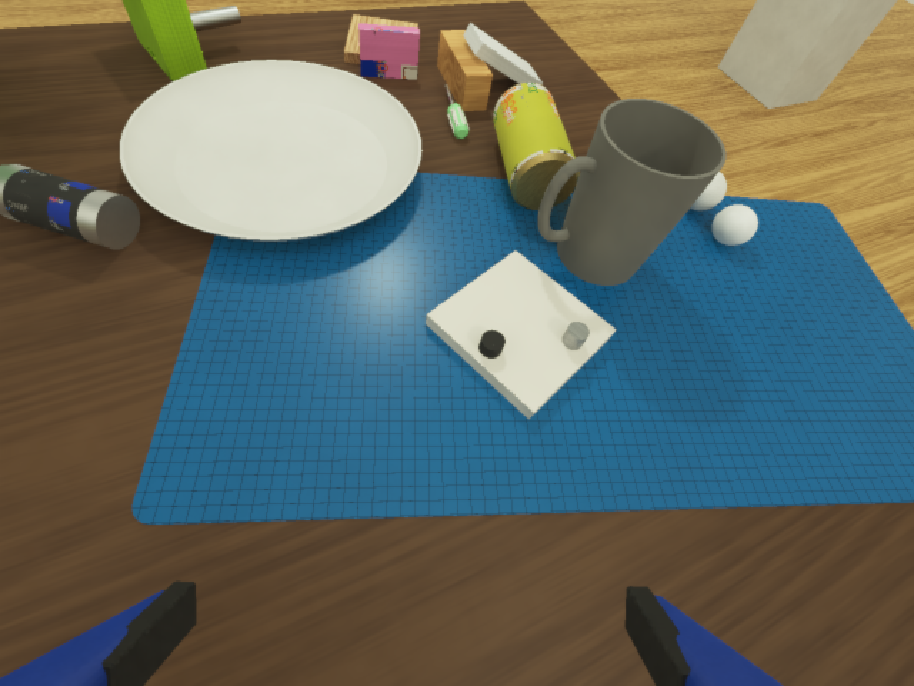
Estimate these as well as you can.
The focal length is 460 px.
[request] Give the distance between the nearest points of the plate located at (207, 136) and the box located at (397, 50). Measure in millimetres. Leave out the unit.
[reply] 48
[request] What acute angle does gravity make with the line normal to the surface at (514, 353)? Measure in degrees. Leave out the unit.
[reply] 0
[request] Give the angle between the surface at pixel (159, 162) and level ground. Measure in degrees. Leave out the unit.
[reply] 33
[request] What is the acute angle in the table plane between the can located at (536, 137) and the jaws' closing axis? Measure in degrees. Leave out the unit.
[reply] 83
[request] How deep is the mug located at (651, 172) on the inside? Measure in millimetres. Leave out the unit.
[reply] 124
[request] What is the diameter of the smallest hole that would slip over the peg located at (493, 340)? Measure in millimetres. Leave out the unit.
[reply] 18
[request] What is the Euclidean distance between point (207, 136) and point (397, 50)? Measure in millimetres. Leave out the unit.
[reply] 238
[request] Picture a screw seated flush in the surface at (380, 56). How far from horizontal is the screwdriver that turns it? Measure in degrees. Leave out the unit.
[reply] 0
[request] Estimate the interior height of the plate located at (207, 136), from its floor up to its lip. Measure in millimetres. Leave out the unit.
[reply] 26
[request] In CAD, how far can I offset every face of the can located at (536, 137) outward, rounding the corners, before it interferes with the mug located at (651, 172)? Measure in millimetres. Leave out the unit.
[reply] 16
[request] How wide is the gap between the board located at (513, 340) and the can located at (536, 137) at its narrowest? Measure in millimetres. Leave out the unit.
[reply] 65
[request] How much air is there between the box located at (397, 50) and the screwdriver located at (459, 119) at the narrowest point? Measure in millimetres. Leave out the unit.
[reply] 39
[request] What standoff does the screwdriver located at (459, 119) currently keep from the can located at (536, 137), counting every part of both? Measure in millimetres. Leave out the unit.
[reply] 28
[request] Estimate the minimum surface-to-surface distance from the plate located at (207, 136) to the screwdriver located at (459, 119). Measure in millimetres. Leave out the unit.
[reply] 52
